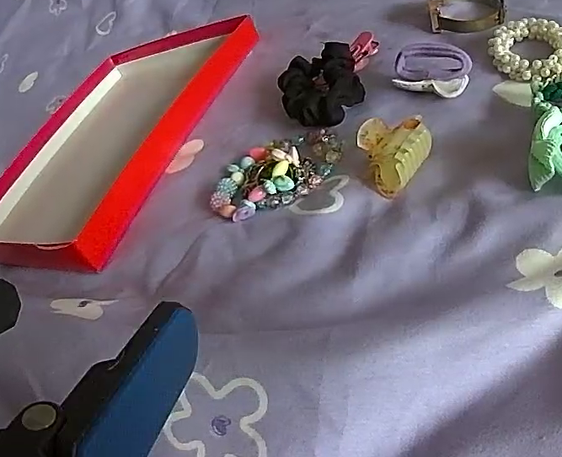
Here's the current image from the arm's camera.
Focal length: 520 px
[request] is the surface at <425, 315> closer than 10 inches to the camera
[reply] Yes
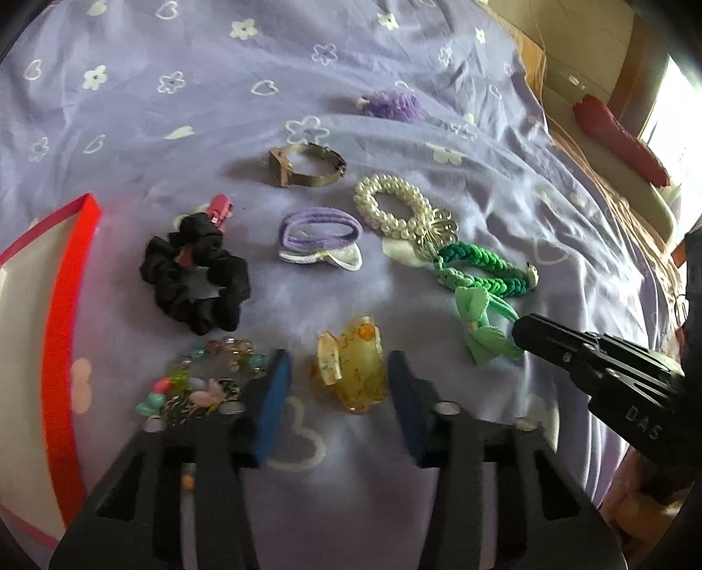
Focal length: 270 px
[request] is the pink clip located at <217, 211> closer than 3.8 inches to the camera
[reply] No
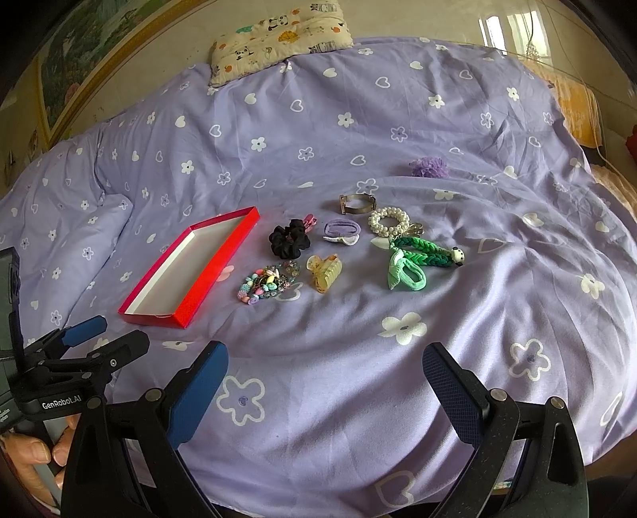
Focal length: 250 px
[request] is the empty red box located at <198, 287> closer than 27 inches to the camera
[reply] Yes
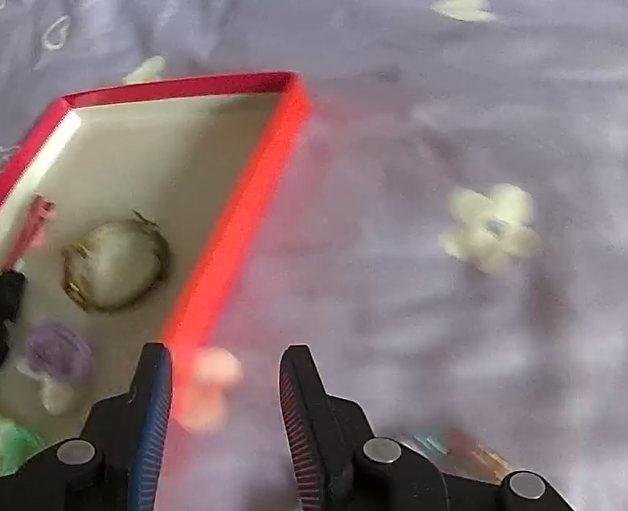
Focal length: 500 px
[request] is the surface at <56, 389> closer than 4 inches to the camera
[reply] No
